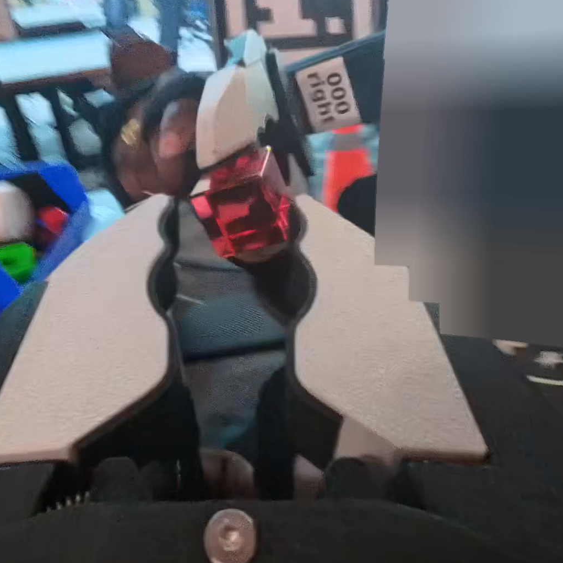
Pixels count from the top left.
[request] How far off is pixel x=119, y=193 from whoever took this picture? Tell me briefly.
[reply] In camera coordinates, pixel x=119, y=193 has a depth of 8.8 in.
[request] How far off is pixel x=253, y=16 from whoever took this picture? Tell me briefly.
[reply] In camera coordinates, pixel x=253, y=16 has a depth of 21.8 in.
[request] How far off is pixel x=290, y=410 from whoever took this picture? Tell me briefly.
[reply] In camera coordinates, pixel x=290, y=410 has a depth of 3.1 in.
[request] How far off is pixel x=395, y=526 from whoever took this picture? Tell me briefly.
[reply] In camera coordinates, pixel x=395, y=526 has a depth of 2.2 in.
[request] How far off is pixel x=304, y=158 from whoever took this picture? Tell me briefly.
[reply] In camera coordinates, pixel x=304, y=158 has a depth of 9.1 in.
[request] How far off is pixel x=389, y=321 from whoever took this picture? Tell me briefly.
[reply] In camera coordinates, pixel x=389, y=321 has a depth of 3.4 in.
